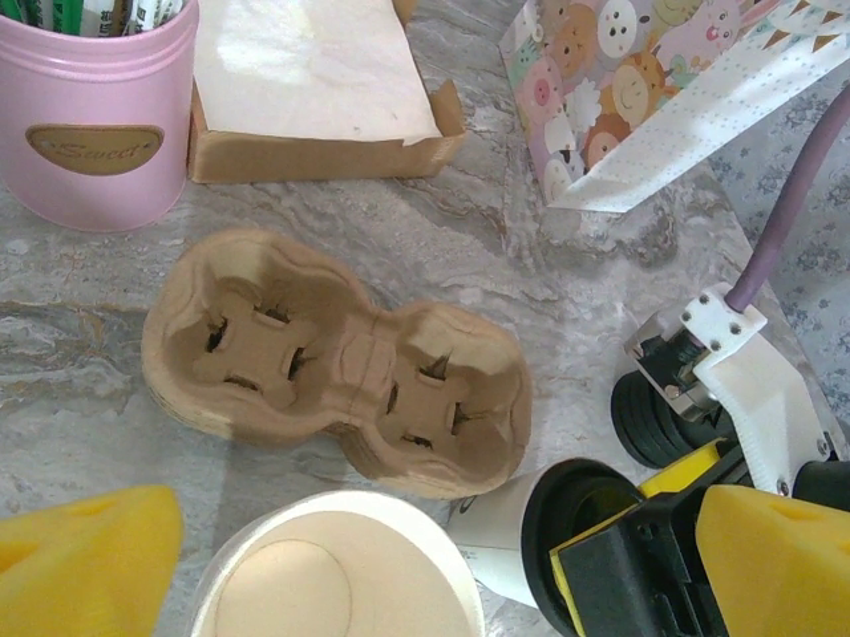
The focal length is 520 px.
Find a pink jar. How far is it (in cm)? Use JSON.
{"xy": [96, 106], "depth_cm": 23.3}
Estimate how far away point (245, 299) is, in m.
0.309
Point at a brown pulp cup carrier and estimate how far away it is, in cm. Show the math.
Location: (270, 348)
Endpoints: (158, 299), (524, 445)
Apparent size = sqrt((524 - 158)^2 + (445 - 299)^2) = 394 px
True size: about 21.1 cm
Depth = focal length * true size / apparent size = 520 * 21.1 / 394 = 27.8 cm
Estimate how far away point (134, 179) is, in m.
0.290
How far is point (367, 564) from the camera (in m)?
0.230
